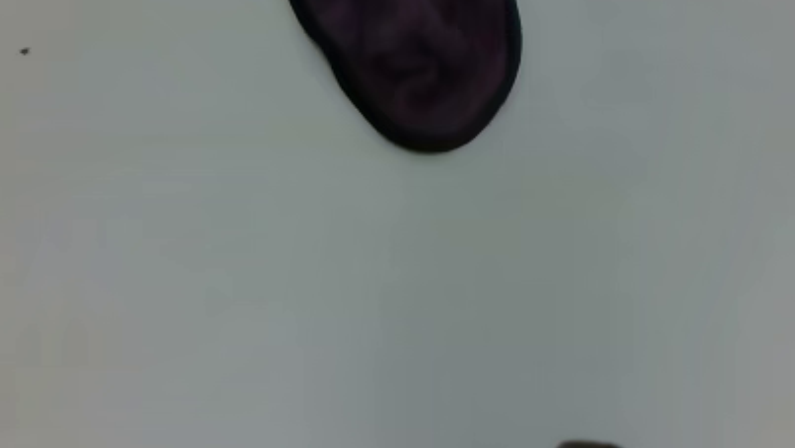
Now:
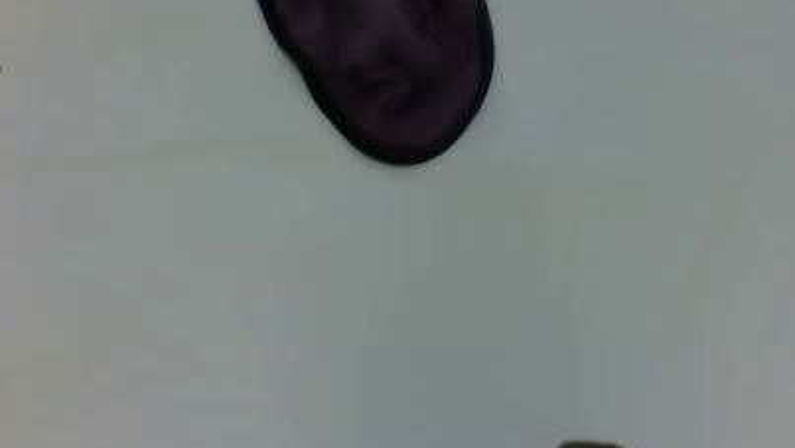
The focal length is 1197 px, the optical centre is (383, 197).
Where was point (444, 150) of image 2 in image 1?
[471, 139]
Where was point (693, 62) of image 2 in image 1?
[721, 52]
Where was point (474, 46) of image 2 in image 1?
[501, 35]
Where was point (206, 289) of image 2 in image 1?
[231, 275]
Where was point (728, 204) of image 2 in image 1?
[756, 195]
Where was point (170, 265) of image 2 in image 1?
[196, 251]
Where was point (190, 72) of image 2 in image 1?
[216, 59]
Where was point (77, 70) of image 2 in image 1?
[104, 56]
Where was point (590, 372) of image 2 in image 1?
[616, 362]
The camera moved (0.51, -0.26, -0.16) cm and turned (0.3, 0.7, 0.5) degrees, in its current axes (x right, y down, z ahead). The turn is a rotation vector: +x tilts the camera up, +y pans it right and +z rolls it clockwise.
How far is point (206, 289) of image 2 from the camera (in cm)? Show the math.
Match in image 1: (231, 275)
Lens distortion: small
With the camera's turn undone = (231, 275) rotated by (-0.3, -0.7, -0.5) degrees = (217, 283)
Shift in x = 217 − 206 = 11 px
Pixels from centre = 217 − 383 = -166 px
Depth = (focal length × move right − pixels from centre × move ahead) ÷ shift = (1197 × 0.51 − (-166) × (-0.16)) ÷ 11 = (610.47 − 26.56) ÷ 11 = 583.91 ÷ 11 = 53.1 cm
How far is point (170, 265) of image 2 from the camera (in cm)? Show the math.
Match in image 1: (196, 251)
Lens distortion: small
With the camera's turn undone = (196, 251) rotated by (-0.3, -0.7, -0.5) degrees = (181, 259)
Shift in x = 181 − 170 = 11 px
Pixels from centre = 181 − 383 = -202 px
Depth = (focal length × move right − pixels from centre × move ahead) ÷ shift = (1197 × 0.51 − (-202) × (-0.16)) ÷ 11 = (610.47 − 32.32) ÷ 11 = 578.15 ÷ 11 = 52.6 cm
